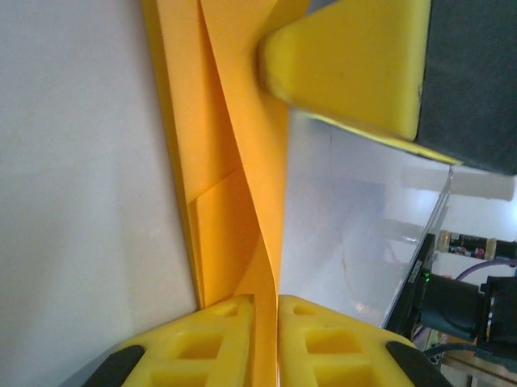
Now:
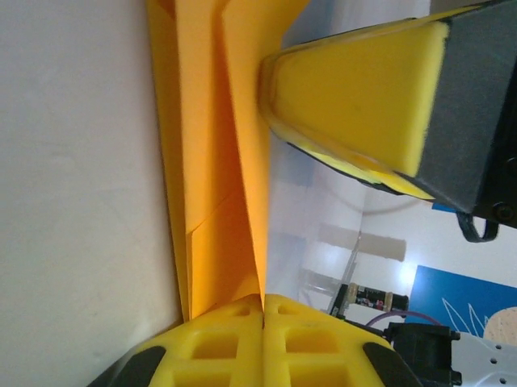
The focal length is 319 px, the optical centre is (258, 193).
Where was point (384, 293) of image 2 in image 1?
[484, 240]
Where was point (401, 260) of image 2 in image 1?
[509, 199]
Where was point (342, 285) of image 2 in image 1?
[428, 235]
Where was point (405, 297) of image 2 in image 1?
[514, 244]
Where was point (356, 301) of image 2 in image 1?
[449, 250]
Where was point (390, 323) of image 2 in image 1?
[489, 277]
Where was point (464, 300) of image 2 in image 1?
out of view
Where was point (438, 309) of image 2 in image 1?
out of view
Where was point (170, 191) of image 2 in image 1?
moved
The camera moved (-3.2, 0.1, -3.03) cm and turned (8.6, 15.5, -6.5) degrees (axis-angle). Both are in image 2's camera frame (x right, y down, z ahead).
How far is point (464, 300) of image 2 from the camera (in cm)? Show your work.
In image 1: out of view, so can't triangulate
Depth ≈ 63.6 cm
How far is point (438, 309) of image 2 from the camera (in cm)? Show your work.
In image 1: out of view, so can't triangulate
Depth ≈ 65.9 cm
